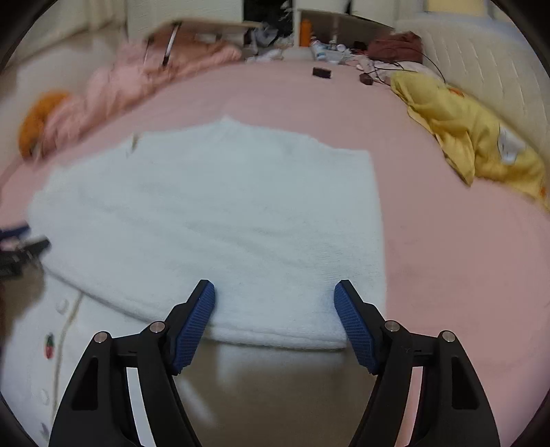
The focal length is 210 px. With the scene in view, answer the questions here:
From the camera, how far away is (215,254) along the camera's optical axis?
0.448 feet

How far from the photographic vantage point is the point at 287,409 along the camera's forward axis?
8.0 centimetres

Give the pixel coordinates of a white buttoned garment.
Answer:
(41, 344)

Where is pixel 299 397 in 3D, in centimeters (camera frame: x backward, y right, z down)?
(-8.4, 1.3, 8.6)

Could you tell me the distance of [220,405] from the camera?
78 mm

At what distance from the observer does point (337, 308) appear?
0.356 ft

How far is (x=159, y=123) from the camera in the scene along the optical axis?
1.081ft

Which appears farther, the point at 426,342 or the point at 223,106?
the point at 223,106

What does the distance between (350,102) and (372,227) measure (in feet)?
1.25

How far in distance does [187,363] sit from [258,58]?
4.317ft

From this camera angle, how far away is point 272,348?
0.10 metres

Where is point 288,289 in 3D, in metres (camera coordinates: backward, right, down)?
(-0.122, 0.009, 0.035)

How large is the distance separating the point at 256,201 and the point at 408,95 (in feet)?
2.01

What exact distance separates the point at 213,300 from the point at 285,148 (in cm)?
16.7

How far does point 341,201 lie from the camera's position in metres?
0.16

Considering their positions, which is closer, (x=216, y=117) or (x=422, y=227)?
(x=422, y=227)

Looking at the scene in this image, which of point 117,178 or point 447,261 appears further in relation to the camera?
point 117,178

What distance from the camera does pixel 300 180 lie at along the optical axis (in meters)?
0.18
